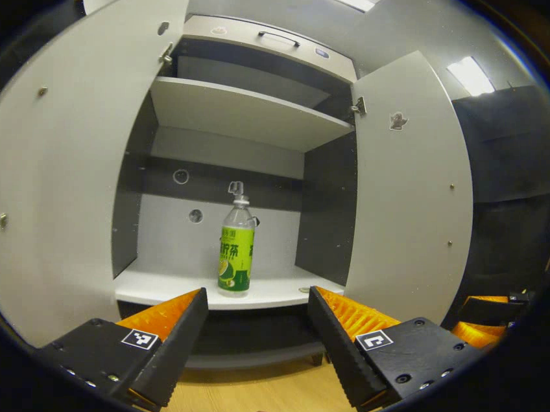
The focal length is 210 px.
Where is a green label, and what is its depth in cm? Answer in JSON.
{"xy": [236, 258], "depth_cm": 34.2}
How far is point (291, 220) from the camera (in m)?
0.648
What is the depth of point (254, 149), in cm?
59.8
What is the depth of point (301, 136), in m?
0.536
